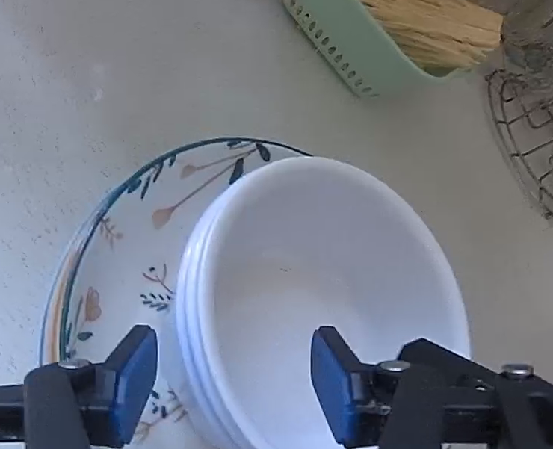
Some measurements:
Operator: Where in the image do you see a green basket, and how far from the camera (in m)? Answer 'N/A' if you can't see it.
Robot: 375,16, 0.348 meters
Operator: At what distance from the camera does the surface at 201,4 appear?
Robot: about 0.331 meters
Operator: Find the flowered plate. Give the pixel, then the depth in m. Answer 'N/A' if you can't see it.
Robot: 125,277, 0.208 meters
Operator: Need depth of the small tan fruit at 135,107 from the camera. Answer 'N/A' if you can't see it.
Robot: N/A
